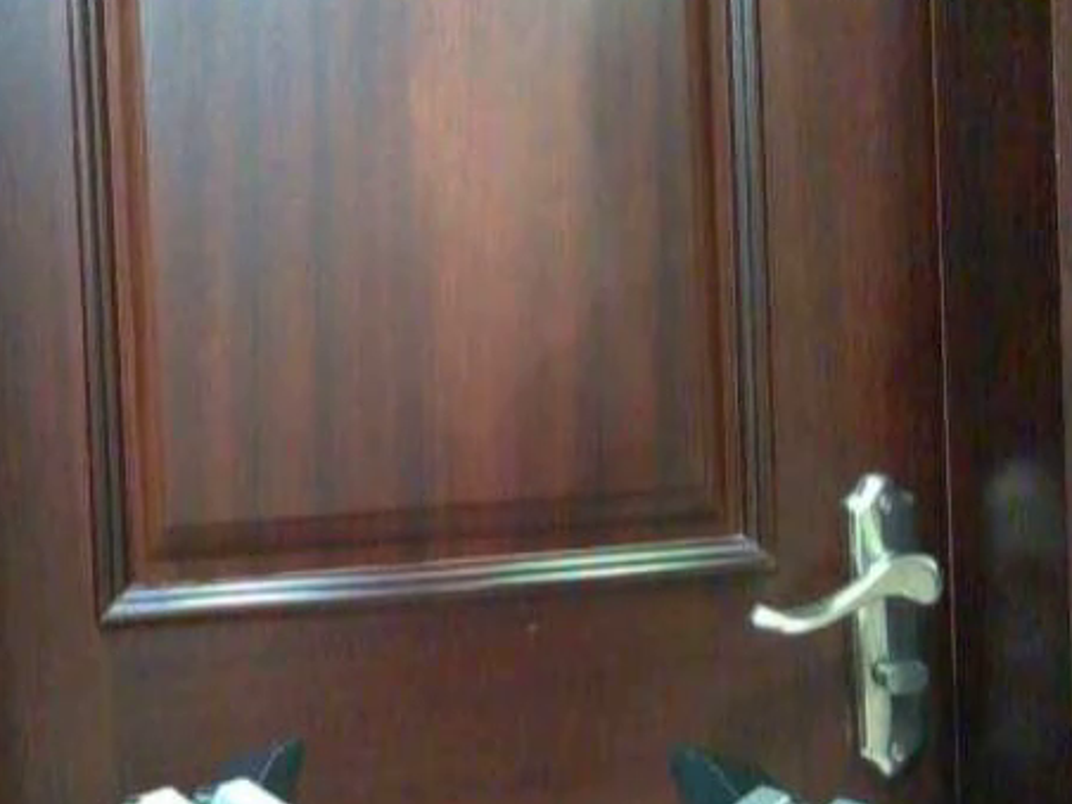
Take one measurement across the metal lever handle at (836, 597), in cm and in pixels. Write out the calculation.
Real span: about 12.0 cm
Opposite edges: (750, 618), (939, 573)
Span in the image = sqrt((939 - 750)^2 + (618 - 573)^2) = 194 px
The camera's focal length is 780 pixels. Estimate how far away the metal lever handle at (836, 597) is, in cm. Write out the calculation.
Distance from the camera = focal length * real span / span in the image = 780 * 12.0 / 194 = 48.2 cm
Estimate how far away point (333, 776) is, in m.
0.538
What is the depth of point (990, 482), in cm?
49.8
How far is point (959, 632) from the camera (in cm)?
52.5
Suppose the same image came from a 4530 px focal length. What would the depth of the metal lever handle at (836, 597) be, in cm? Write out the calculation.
Distance from the camera = focal length * real span / span in the image = 4530 * 12.0 / 194 = 280.2 cm
